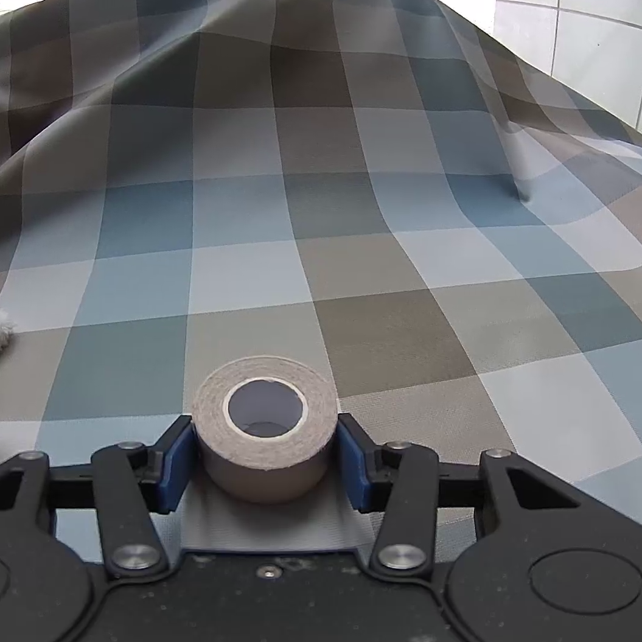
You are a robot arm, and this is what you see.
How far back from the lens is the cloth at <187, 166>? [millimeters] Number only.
303
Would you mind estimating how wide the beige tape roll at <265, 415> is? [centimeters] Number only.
4
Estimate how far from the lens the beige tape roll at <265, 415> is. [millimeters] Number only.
153
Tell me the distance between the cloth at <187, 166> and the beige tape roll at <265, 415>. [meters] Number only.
0.21
